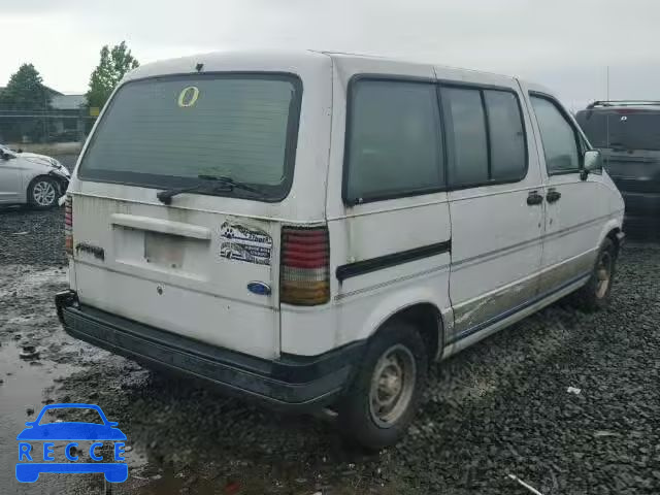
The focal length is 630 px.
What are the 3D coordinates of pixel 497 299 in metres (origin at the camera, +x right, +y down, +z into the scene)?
(1.12, 0.35, 4.22)

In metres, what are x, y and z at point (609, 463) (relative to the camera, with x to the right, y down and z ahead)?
(1.51, 1.17, 3.41)

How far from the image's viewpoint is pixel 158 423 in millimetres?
3756

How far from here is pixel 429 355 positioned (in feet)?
12.5

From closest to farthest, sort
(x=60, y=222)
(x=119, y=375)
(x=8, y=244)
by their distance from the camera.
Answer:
1. (x=119, y=375)
2. (x=8, y=244)
3. (x=60, y=222)

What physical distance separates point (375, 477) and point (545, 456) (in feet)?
3.19

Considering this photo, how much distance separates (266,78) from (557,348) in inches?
133

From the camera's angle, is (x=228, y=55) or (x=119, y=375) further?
(x=119, y=375)

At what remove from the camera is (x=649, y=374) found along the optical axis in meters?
4.59

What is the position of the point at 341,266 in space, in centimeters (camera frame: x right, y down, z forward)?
(6, 9, 293)

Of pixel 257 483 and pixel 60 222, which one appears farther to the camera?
pixel 60 222

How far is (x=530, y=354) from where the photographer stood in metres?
4.96

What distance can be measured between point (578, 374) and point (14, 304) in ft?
16.5

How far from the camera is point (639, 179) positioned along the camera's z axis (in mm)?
8578

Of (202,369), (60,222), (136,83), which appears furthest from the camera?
(60,222)

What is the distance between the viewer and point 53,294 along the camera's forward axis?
6.33 meters

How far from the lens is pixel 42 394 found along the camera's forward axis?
4164 mm

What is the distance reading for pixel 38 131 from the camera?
30.0m

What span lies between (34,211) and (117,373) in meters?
8.46

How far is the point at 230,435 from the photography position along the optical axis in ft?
11.9

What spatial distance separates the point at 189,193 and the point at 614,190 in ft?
14.1

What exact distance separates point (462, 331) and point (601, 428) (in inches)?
39.1

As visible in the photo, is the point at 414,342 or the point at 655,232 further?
the point at 655,232
